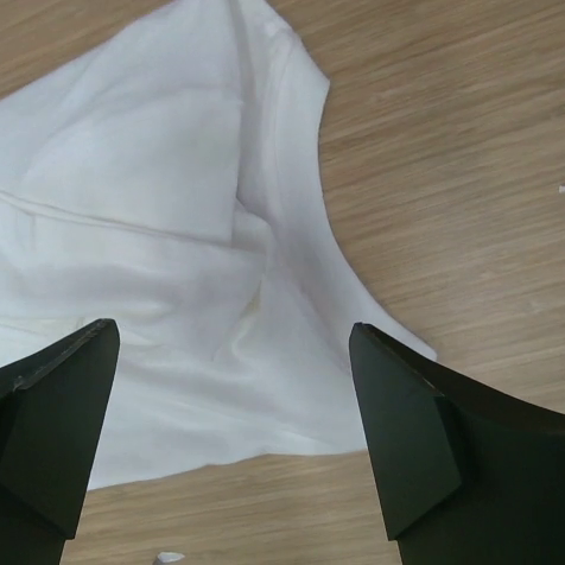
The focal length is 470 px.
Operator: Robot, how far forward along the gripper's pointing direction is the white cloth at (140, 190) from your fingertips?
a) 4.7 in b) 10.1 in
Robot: a)
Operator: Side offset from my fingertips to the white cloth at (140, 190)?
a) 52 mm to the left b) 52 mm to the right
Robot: a)
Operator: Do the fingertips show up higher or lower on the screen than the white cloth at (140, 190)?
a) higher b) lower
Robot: b)
